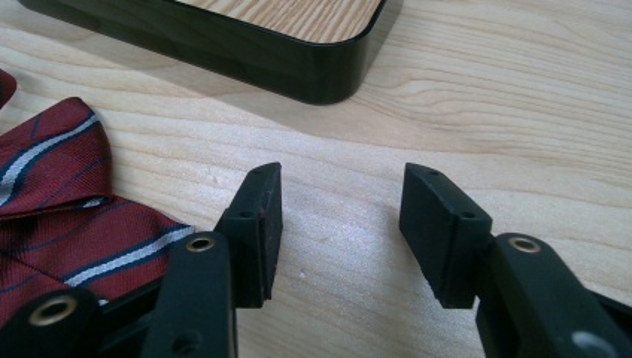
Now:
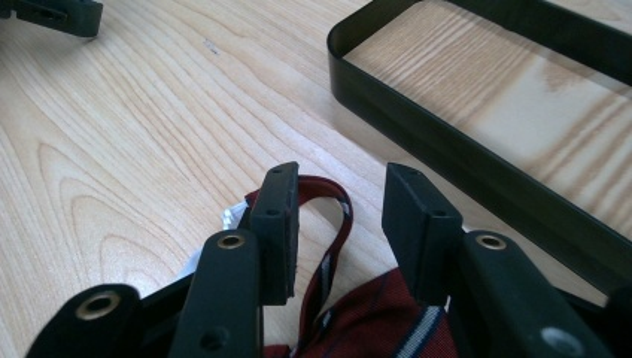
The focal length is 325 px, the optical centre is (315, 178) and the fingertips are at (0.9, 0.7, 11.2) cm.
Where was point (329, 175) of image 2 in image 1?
[5, 64]
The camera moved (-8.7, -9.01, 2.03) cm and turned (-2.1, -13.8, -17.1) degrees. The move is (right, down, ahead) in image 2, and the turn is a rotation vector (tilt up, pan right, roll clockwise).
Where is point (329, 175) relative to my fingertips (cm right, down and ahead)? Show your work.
In image 1: (5, 64)
Lens distortion: small
Without the rotation = (5, 64) rotated by (2.1, 13.8, 17.1) degrees = (163, 6)
Shift in y = 6 − 175 = -169 px
Pixels from centre = 6 − 178 = -172 px
Depth = (focal length × move down − pixels from centre × move ahead) / shift = (325 × (-9.01) − (-172) × 2.03) / (-169) = (-2928.25 − (-349.16)) / (-169) = -2579.09 / (-169) = 15.3 cm
Right of the camera = (x − centre x) × depth / focal length = (329 − 315) × 15.3 / 325 = 0.7 cm
Down from the camera = (y − centre y) × depth / focal length = (175 − 178) × 15.3 / 325 = -0.1 cm
From the fingertips = (right, down, depth) − fingertips = (0.7, -0.1, 15.3) − (0.9, 0.7, 11.2) = (-0.2, -0.8, 4.1) cm
Would closing now pinch that exact spot? no
